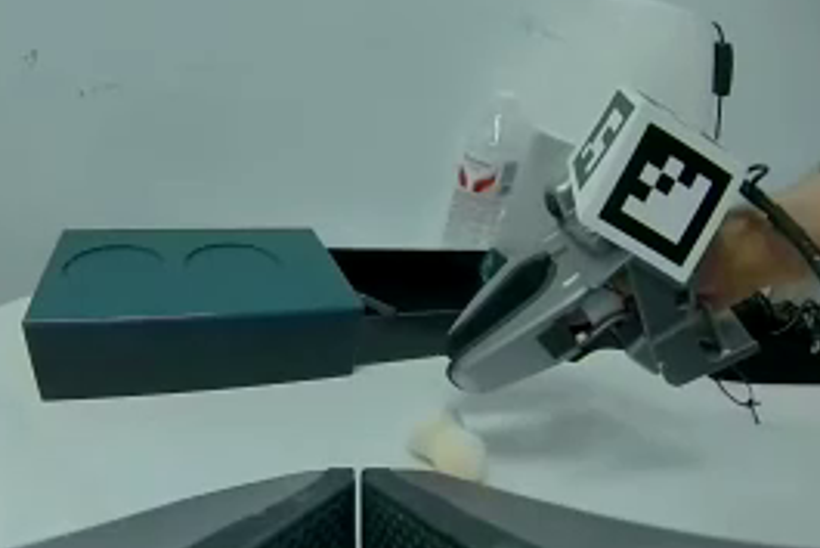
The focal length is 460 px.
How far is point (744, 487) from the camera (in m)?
0.29
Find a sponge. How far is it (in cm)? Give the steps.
Location: (459, 453)
Edge pixels: (417, 424), (486, 467)
Size in the image = sqrt((486 - 417)^2 + (467 - 424)^2) = 81 px
Physical size ≈ 5.4 cm
Distance = focal length * physical size / size in the image = 460 * 5.4 / 81 = 30.7 cm
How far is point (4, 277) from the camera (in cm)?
51.2
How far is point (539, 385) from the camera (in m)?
0.41
